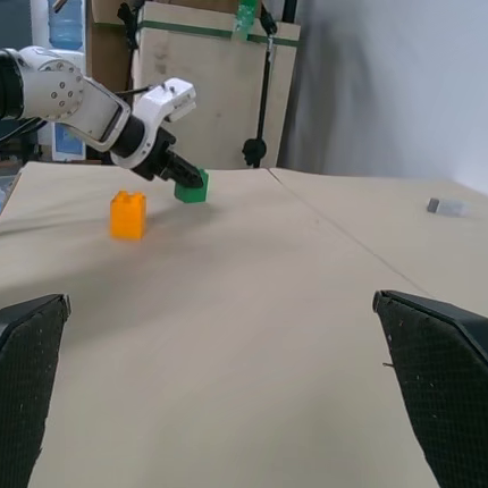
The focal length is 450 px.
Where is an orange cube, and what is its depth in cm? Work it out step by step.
Position in the image: (127, 212)
Edge pixels: (128, 193), (128, 238)
Size in pixels = 238 - 193 = 45 px
True size ≈ 4.6 cm
Depth = focal length * true size / size in pixels = 450 * 4.6 / 45 = 46.0 cm
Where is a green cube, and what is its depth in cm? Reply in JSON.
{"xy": [188, 195], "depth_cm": 57.1}
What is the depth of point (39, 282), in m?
0.369
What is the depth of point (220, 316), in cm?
34.6
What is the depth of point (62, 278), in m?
0.377
